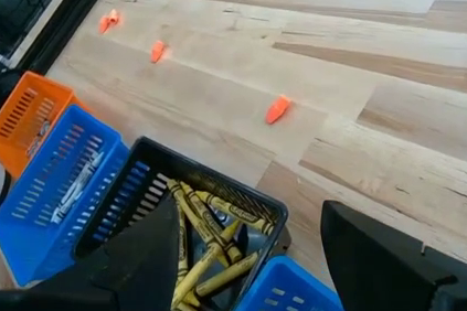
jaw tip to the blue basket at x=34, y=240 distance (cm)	33.3
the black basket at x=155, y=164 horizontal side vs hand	left
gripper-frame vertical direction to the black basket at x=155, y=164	down
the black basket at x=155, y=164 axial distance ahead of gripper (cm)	19.2
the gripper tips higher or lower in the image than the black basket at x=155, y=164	lower
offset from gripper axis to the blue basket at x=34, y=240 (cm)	20.3 to the left and 15.6 down
